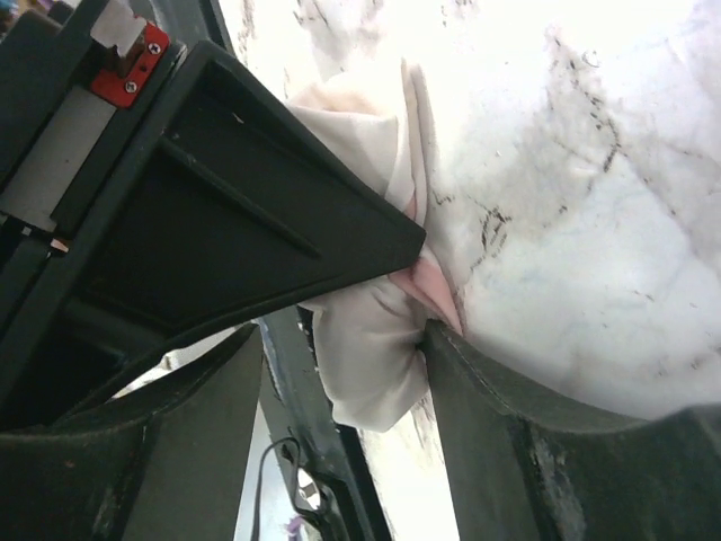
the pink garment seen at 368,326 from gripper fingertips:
0.6in
